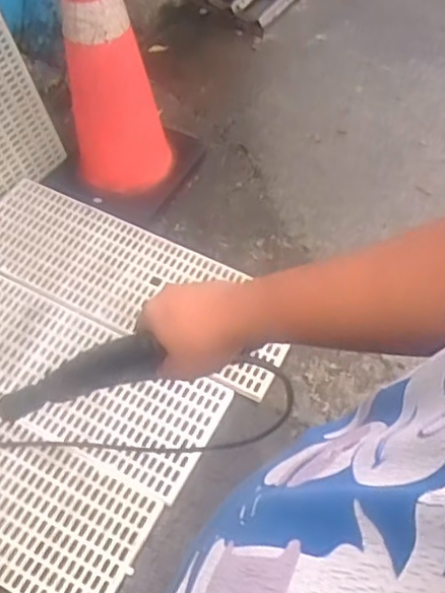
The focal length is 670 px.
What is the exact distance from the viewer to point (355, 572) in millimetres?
235

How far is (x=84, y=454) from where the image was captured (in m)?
1.473

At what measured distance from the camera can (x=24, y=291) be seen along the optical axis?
1719mm

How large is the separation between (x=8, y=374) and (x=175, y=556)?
0.596m

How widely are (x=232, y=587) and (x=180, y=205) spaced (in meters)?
1.724

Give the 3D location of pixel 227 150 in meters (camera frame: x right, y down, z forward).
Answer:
(0.011, -0.464, 2.135)

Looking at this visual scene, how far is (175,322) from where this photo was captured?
566mm

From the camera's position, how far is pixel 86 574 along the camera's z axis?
134.5 cm

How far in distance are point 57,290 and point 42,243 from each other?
0.592ft

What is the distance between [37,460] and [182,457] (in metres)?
0.323

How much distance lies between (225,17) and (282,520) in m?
2.556

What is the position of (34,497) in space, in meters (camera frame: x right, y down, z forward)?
(-0.408, 0.433, 1.415)

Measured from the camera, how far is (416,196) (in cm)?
206.6

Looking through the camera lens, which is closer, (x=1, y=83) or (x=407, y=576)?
(x=407, y=576)

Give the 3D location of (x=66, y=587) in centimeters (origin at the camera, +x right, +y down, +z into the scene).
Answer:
(-31.6, 58.8, 132.5)

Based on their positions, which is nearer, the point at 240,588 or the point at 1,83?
the point at 240,588

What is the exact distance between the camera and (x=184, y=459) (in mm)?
1469

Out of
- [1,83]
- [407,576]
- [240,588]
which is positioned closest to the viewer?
[407,576]

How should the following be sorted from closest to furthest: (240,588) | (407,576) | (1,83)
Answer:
1. (407,576)
2. (240,588)
3. (1,83)

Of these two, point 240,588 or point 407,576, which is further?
point 240,588

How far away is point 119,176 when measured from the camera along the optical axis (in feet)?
6.247

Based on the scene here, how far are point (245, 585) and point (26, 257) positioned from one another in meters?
1.629

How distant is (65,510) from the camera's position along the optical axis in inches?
55.58
